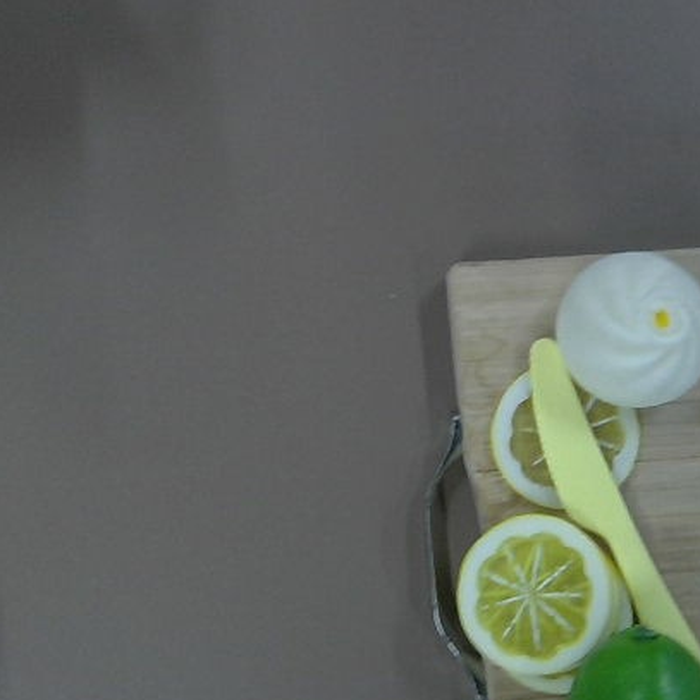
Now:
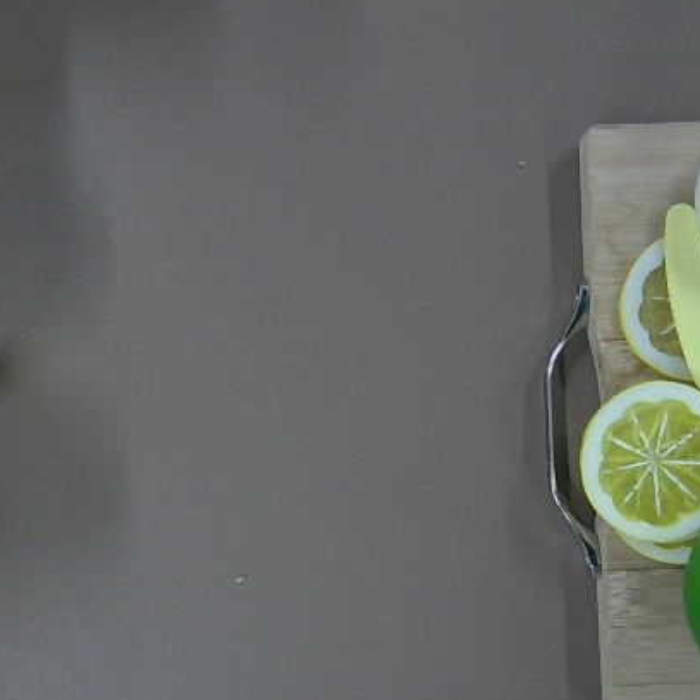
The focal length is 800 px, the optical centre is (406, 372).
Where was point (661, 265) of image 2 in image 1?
[528, 398]
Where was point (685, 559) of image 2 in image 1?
[567, 689]
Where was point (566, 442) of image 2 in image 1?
[449, 571]
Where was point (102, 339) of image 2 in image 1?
out of view
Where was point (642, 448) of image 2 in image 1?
[517, 582]
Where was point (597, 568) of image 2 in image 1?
[484, 699]
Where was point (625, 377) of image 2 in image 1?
[500, 507]
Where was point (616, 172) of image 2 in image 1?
[481, 308]
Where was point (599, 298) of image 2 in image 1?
[471, 430]
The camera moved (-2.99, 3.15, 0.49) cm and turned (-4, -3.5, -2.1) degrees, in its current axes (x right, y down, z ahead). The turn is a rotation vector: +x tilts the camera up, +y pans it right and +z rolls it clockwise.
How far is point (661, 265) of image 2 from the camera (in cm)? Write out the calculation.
Same point in image 1: (528, 398)
Lens distortion: small
Corrected for the turn = (528, 398) rotated by (4, 3.5, 2.1) degrees = (579, 348)
Shift in y = 348 - 265 = 83 px
Pixels from centre = 348 - 372 = -24 px
Depth = (focal length * move down - pixels from centre * move ahead) / shift = (800 * 3.15 - (-24) * 0.49) / 83 = (2520 - (-11.76)) / 83 = 2531.76 / 83 = 30.5 cm
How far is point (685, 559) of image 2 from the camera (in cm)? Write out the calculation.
Same point in image 1: (567, 689)
Lens distortion: small
Corrected for the turn = (567, 689) rotated by (4, 3.5, 2.1) degrees = (603, 636)
Shift in x = 603 - 685 = -82 px
Pixels from centre = 603 - 406 = 197 px
Depth = (focal length * move right - pixels from centre * move ahead) / shift = (800 * (-2.99) - 197 * 0.49) / (-82) = (-2392 - 96.53) / (-82) = -2488.53 / (-82) = 30.3 cm
